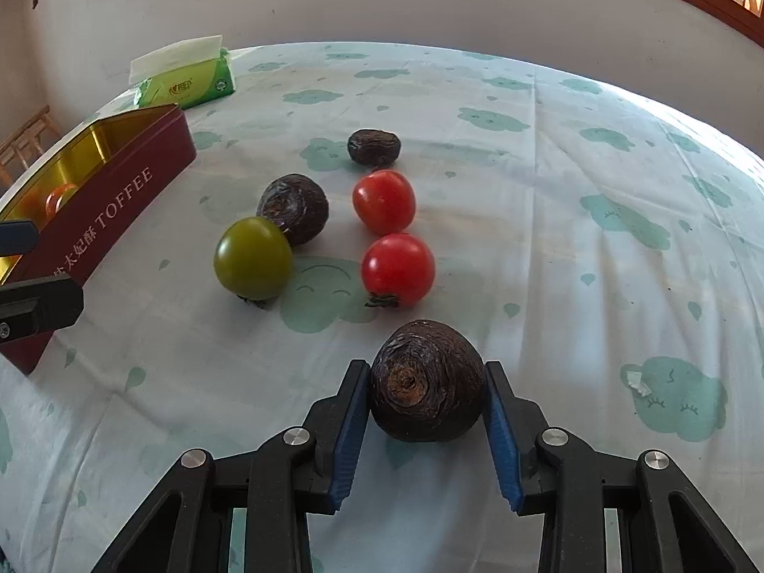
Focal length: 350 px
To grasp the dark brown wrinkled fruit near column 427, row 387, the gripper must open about 0.04 m.
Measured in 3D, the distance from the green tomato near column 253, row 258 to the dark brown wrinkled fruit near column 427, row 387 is 0.09 m.
